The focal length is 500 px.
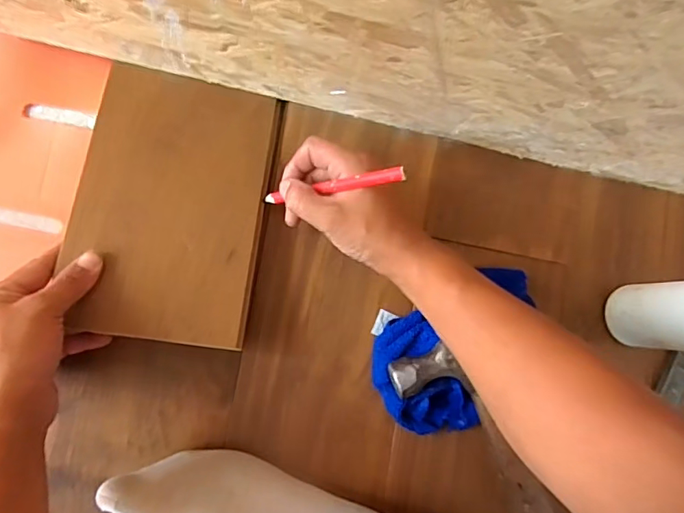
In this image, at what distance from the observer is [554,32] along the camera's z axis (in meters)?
0.320

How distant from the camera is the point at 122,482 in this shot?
377 millimetres

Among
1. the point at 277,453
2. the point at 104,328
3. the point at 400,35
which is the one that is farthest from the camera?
the point at 277,453

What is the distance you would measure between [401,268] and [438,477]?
0.218 metres

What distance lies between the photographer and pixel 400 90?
1.380ft

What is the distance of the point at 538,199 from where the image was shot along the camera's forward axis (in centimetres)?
52.6

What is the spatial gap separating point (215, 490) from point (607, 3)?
1.375 feet

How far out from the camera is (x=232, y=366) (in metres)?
0.449

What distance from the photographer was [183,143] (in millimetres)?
446

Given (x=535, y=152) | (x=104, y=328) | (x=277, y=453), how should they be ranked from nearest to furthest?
(x=104, y=328) < (x=277, y=453) < (x=535, y=152)

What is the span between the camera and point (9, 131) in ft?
1.462

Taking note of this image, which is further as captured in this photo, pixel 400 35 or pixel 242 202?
pixel 242 202

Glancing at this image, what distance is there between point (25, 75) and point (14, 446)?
1.072ft

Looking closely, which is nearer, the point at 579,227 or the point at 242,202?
the point at 242,202

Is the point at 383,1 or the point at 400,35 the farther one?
the point at 400,35

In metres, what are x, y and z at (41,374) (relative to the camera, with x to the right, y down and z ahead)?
(-0.206, 0.081, 0.337)

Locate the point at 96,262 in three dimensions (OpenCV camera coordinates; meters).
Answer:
(-0.199, 0.005, 0.401)

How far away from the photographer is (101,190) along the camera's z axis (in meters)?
0.421

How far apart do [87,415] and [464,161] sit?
1.388 ft

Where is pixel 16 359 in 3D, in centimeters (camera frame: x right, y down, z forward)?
(-21.6, 6.9, 32.6)

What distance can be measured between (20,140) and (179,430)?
11.69 inches

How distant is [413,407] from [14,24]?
47.6 centimetres

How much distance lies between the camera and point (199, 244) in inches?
16.78
